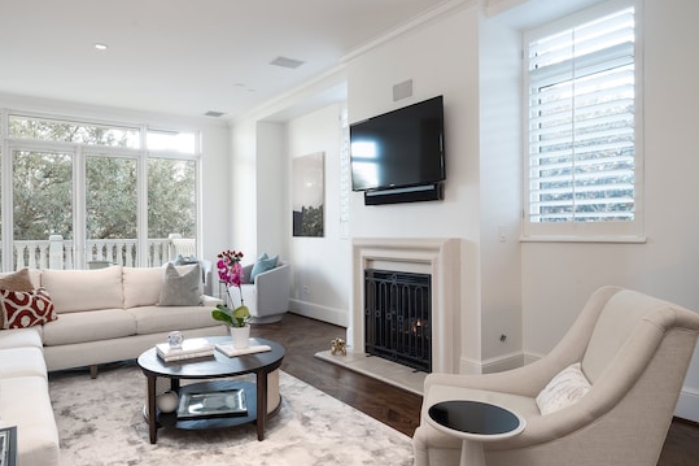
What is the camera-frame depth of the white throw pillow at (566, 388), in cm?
183.6
